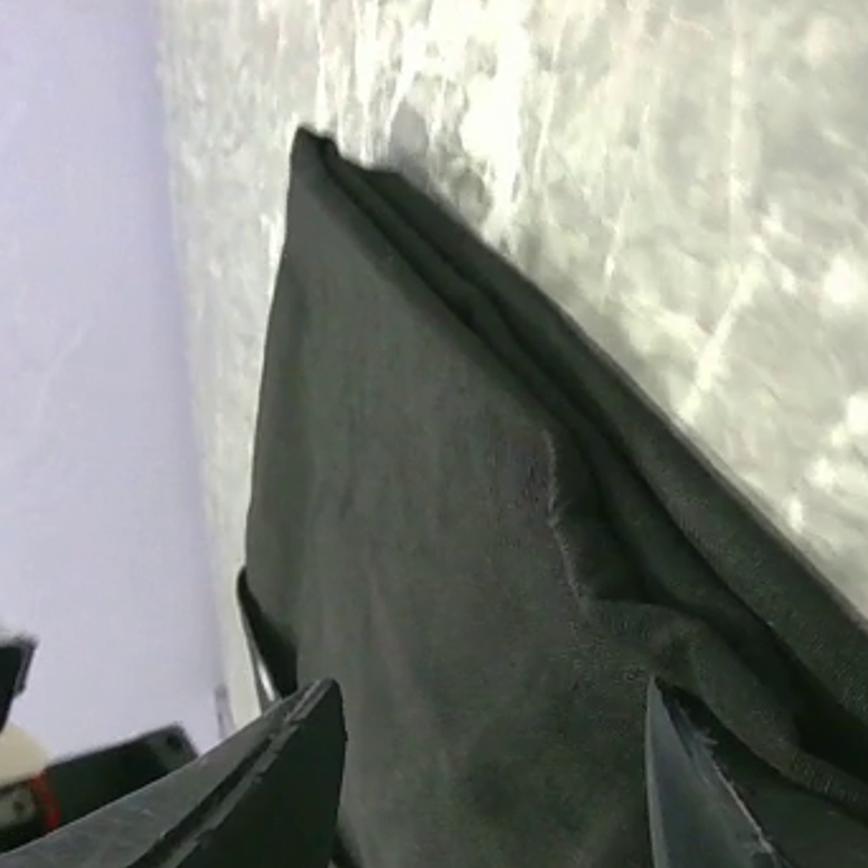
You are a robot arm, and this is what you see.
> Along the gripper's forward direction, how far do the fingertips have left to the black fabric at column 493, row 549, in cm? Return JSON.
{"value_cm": 4.1}
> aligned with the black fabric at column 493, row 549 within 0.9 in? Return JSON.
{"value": true}
